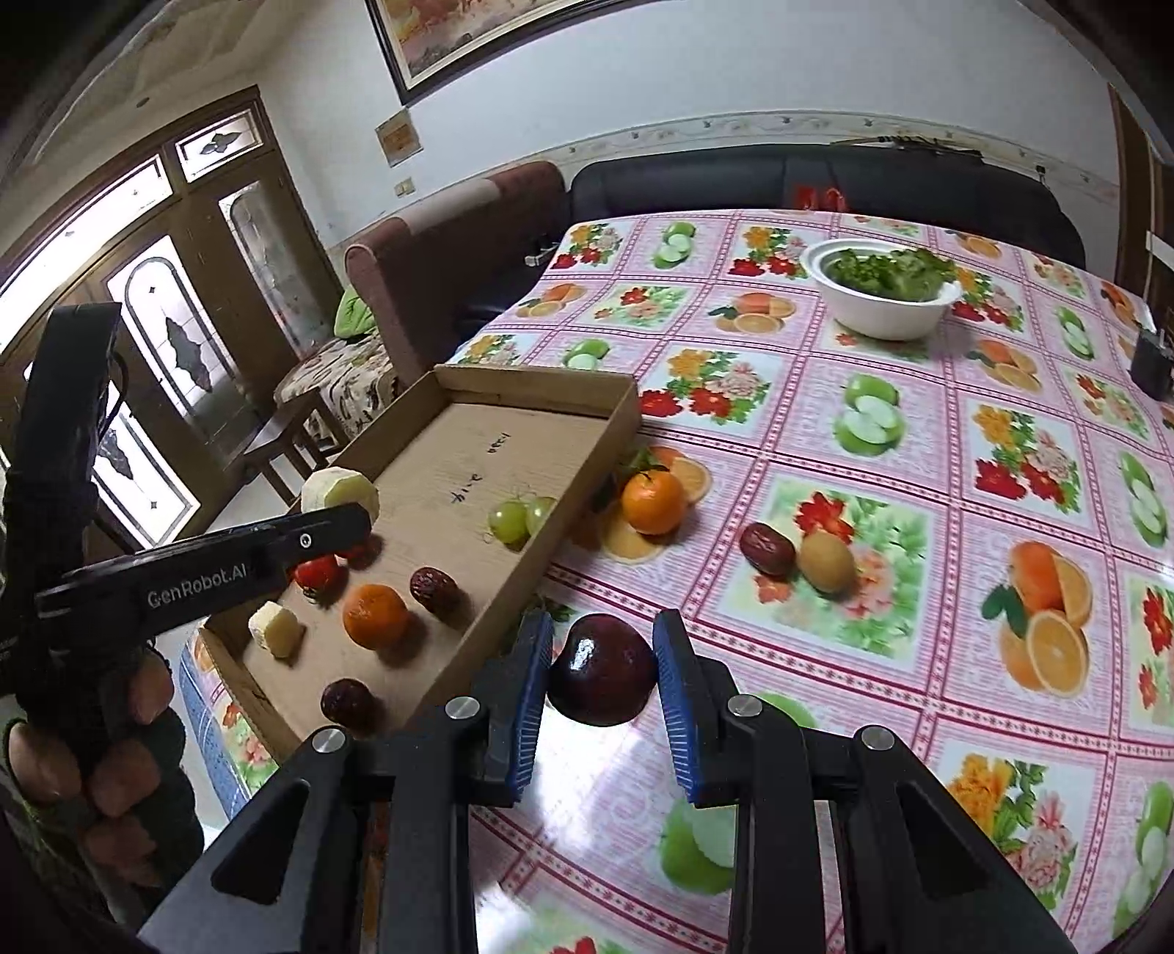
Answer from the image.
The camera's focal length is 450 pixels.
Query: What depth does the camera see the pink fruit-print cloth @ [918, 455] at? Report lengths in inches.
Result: 8.9
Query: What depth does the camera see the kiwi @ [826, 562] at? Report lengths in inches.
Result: 7.1
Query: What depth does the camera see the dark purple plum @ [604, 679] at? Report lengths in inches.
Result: 4.2
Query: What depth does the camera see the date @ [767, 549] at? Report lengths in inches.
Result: 7.8
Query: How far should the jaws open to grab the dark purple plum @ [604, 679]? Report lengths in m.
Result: 0.026
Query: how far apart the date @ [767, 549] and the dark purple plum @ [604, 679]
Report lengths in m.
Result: 0.123
